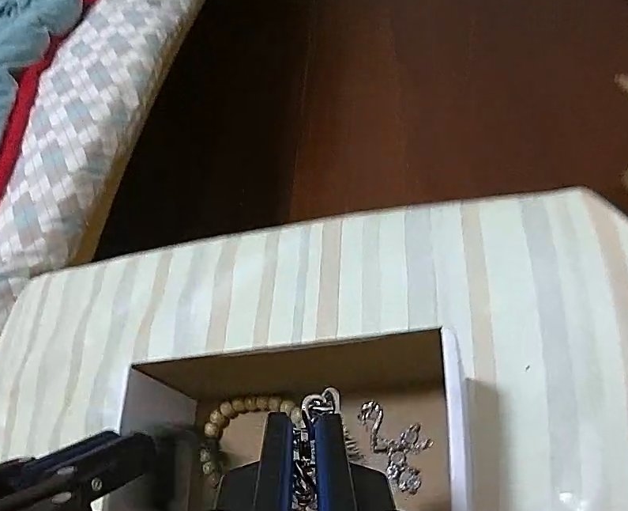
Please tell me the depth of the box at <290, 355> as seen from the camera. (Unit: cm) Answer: 23.5 cm.
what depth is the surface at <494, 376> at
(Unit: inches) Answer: 9.9 in.
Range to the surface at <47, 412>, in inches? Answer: 14.3 in.
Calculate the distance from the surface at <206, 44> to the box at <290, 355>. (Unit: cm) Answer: 161.1 cm.
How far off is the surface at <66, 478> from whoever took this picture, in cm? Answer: 14.5 cm.
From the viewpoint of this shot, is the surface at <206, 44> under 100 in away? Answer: Yes.
